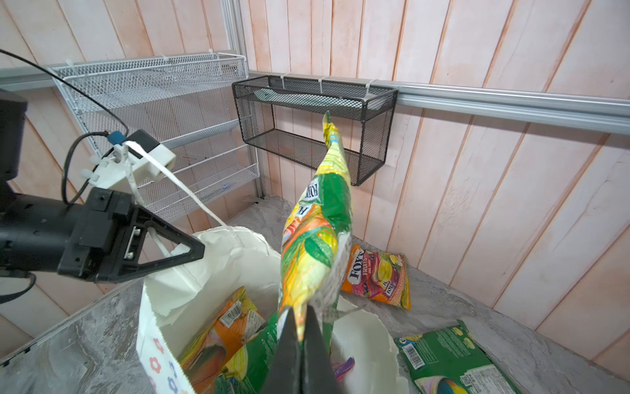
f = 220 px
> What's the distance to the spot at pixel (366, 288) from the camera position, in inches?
The camera is separated from the spot at pixel (366, 288) by 18.6 in.
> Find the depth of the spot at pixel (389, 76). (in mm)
The spot at pixel (389, 76) sits 415 mm from the camera.
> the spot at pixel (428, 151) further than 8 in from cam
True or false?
True.
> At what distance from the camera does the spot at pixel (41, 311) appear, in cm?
The distance between the lens and the spot at pixel (41, 311) is 49.0 cm.
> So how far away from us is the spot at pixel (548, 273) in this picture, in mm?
The estimated depth of the spot at pixel (548, 273) from the camera is 370 mm.
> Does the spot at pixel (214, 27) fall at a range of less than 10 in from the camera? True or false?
False.
